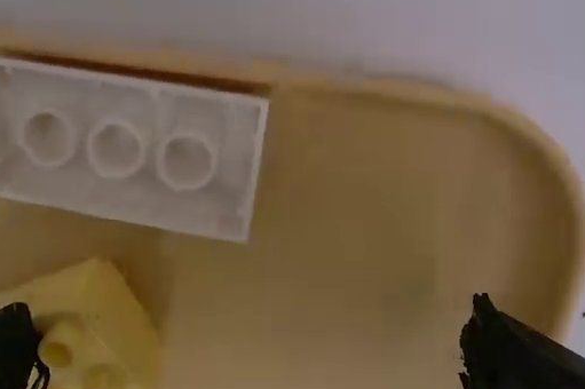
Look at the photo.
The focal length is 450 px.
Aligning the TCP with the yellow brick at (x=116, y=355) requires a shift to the left.
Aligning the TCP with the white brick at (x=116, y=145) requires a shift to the left.
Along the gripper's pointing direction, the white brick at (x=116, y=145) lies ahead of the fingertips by 2.0 cm.
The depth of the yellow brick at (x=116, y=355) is 10.1 cm.
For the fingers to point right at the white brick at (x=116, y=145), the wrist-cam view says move up.
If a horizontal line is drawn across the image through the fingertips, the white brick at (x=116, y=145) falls above it.
